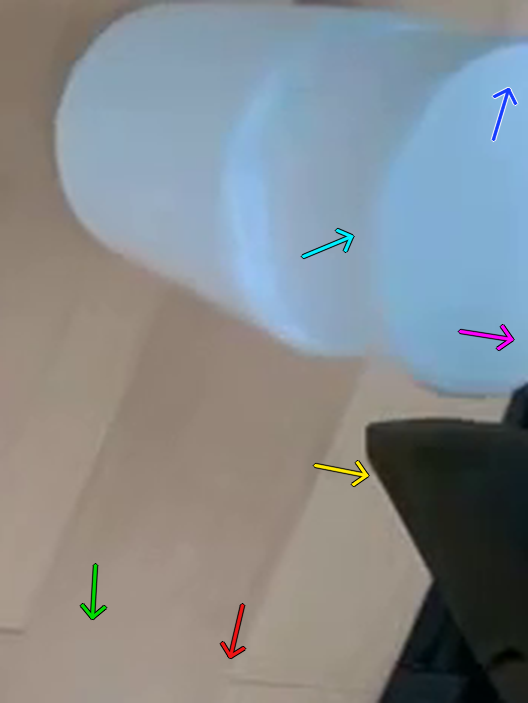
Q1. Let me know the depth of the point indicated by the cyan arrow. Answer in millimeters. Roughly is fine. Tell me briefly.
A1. Depth: 90 mm.

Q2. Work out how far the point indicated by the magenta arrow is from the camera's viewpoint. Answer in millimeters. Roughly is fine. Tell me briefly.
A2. 99 mm, roughly.

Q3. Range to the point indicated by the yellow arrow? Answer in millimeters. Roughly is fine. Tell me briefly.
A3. Maybe 204 mm.

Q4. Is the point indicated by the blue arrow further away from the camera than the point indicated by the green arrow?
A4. nope

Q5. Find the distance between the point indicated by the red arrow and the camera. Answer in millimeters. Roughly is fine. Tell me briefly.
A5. About 198 mm.

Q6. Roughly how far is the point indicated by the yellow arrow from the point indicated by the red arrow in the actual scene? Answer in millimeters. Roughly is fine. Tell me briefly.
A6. approx 45 mm

